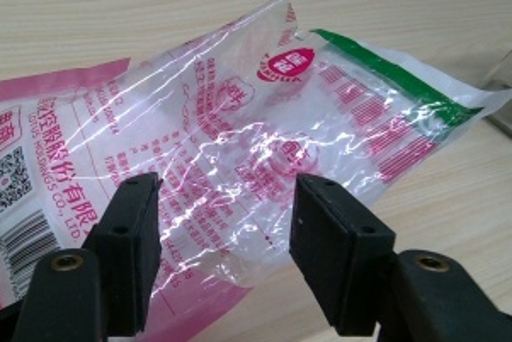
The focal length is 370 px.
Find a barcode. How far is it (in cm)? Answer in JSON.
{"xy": [28, 242], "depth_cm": 13.0}
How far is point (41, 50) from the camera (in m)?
0.227
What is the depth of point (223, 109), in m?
0.165
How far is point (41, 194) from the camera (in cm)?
13.3
